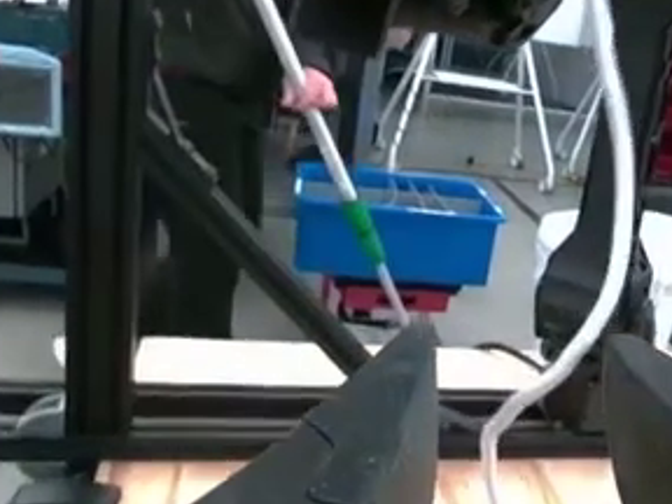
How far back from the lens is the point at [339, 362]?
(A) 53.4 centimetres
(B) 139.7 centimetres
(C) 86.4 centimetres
A
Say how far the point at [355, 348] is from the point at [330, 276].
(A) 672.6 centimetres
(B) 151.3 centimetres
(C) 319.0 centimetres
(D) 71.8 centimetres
B
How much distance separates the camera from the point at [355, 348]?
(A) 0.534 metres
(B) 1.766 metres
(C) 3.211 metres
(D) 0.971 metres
A
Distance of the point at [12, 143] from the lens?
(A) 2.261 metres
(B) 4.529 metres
A
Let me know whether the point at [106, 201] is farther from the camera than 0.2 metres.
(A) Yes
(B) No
A
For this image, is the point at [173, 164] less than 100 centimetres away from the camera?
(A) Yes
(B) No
A
